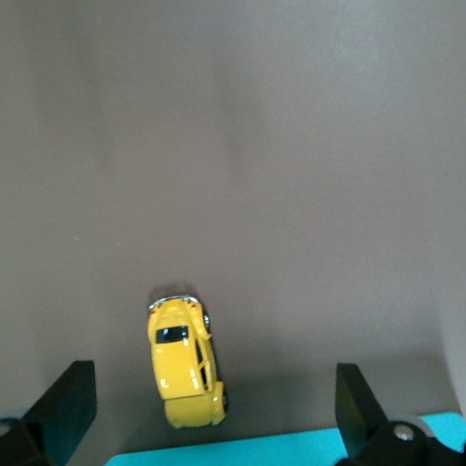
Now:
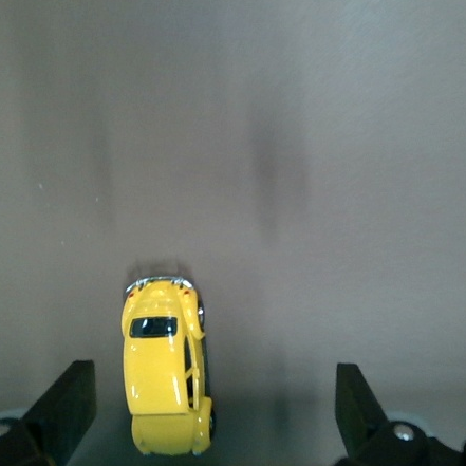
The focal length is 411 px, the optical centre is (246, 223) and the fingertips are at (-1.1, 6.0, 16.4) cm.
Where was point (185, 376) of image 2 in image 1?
[199, 368]
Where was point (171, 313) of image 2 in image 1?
[184, 322]
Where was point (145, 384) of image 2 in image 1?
[170, 376]
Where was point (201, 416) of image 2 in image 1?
[215, 396]
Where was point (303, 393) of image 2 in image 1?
[295, 370]
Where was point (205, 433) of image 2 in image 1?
[220, 408]
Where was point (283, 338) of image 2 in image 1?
[272, 331]
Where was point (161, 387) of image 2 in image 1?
[182, 377]
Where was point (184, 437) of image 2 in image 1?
[204, 413]
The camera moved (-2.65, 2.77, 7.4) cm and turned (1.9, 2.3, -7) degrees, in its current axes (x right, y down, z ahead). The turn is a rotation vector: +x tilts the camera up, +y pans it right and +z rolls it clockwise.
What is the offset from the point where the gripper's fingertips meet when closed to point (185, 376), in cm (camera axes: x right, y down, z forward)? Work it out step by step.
Match in image 1: (199, 368)
Lens distortion: small
Corrected for the turn = (199, 368) rotated by (-1.9, -2.3, 7) degrees = (163, 376)
Shift in x = 163 - 185 = -22 px
Pixels from centre = 163 - 246 = -83 px
Depth = (focal length * move right - pixels from centre * move ahead) / shift = (411 * (-2.65) - (-83) * 7.4) / (-22) = (-1089.15 - (-614.2)) / (-22) = -474.95 / (-22) = 21.6 cm
Right of the camera = (x - centre x) * depth / focal length = (185 - 246) * 21.6 / 411 = -3.2 cm
Down from the camera = (y - centre y) * depth / focal length = (376 - 223) * 21.6 / 411 = 8.0 cm
Offset = (right, down, depth) - fingertips = (-3.2, 8.0, 21.6) - (-1.1, 6.0, 16.4) = (-2.1, 2.0, 5.2) cm
Between the fingers? no
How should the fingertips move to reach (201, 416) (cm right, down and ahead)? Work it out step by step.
Match in image 1: (215, 396)
Lens distortion: small
Corrected for the turn = (215, 396) rotated by (-1.9, -2.3, 7) degrees = (176, 407)
Shift in x = 176 - 201 = -25 px
Pixels from centre = 176 - 246 = -70 px
Depth = (focal length * move right - pixels from centre * move ahead) / shift = (411 * (-2.65) - (-70) * 7.4) / (-25) = (-1089.15 - (-518)) / (-25) = -571.15 / (-25) = 22.8 cm
Right of the camera = (x - centre x) * depth / focal length = (201 - 246) * 22.8 / 411 = -2.5 cm
Down from the camera = (y - centre y) * depth / focal length = (416 - 223) * 22.8 / 411 = 10.7 cm
Offset = (right, down, depth) - fingertips = (-2.5, 10.7, 22.8) - (-1.1, 6.0, 16.4) = (-1.4, 4.7, 6.4) cm
Between the fingers? no
